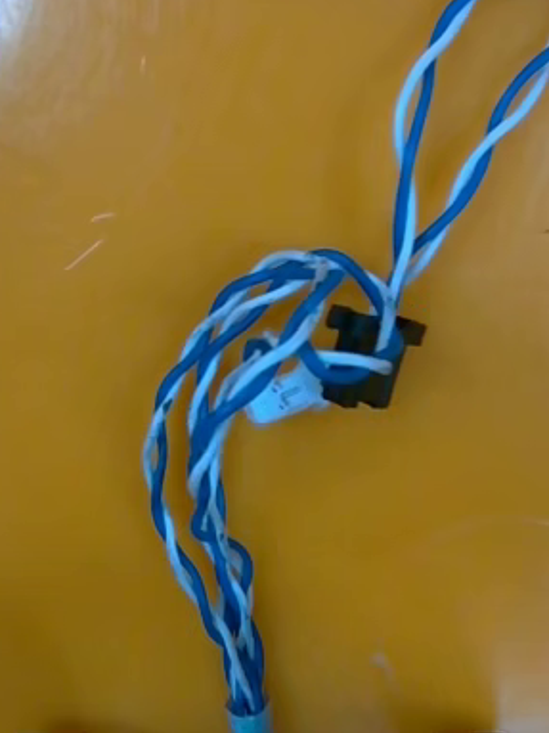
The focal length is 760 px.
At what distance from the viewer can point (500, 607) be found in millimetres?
98

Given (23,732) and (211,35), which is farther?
(23,732)

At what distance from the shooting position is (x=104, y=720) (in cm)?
10.3

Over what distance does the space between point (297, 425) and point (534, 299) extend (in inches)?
1.24

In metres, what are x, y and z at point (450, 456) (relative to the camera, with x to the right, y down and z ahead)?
(0.022, 0.011, 0.093)

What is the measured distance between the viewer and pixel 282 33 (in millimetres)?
83

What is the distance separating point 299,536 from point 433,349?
0.029 m

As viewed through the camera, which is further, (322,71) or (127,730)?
(127,730)

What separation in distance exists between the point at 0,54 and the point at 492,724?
104mm

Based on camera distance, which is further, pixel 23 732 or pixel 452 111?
pixel 23 732

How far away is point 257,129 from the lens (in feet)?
0.278

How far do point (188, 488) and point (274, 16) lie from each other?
0.178 ft

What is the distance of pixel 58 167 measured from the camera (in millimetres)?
86

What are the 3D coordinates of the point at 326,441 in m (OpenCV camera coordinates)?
(0.006, 0.009, 0.092)

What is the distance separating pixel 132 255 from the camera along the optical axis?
0.088m

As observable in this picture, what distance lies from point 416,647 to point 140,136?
0.073 meters

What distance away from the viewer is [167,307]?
90mm

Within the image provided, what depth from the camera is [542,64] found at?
0.082m

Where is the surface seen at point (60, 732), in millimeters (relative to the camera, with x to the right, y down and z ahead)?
(-30, 52, 104)

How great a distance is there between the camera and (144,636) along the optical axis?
0.327 feet

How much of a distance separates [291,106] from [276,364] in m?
0.029
